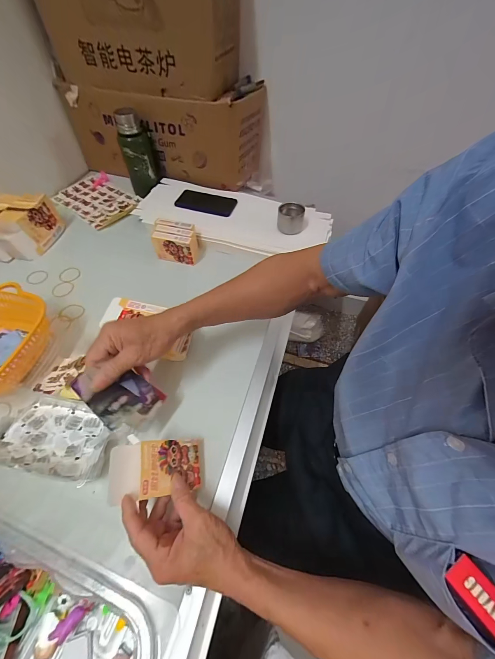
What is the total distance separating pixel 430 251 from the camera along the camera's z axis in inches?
9.41

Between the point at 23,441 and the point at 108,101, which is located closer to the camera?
the point at 23,441

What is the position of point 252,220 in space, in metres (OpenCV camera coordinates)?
(0.013, -0.292, 0.740)

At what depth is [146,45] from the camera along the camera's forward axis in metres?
0.730

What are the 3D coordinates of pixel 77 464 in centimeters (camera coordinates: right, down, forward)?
(-24.5, 19.4, 39.8)

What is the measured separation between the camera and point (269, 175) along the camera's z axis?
1.035 m

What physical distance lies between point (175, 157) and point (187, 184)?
0.288ft

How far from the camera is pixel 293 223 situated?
2.186 feet

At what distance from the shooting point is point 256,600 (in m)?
0.290

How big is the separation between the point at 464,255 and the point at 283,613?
15.03 inches

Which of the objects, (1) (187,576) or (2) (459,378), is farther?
(1) (187,576)

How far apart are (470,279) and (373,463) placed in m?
0.211

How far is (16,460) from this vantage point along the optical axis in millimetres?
380

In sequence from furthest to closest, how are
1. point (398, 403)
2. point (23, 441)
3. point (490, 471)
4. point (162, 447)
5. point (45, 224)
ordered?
point (45, 224) → point (23, 441) → point (162, 447) → point (398, 403) → point (490, 471)

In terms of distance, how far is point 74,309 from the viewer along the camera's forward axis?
1.913 ft

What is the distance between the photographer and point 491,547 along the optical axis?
18.4cm

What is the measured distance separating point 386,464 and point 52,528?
41.7 cm

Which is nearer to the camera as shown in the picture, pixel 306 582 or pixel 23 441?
pixel 306 582

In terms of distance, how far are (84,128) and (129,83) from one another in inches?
8.56

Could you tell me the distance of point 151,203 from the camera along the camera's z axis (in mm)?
779

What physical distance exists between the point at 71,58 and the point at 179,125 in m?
0.313

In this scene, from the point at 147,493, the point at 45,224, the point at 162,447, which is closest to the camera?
the point at 147,493

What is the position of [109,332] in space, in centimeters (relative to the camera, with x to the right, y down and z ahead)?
(-17.7, 0.4, 35.5)
